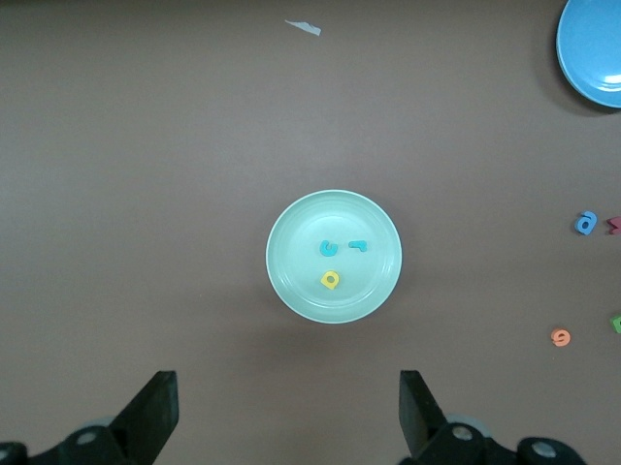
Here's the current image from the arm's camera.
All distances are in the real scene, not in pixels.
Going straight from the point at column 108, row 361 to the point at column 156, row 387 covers 54.7 cm.
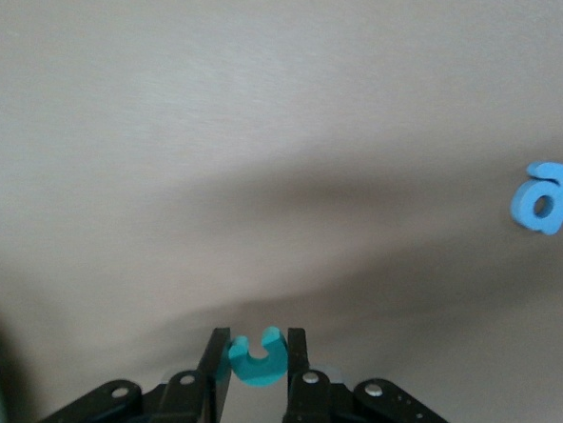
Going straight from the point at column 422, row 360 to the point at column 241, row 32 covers 19.0 cm.
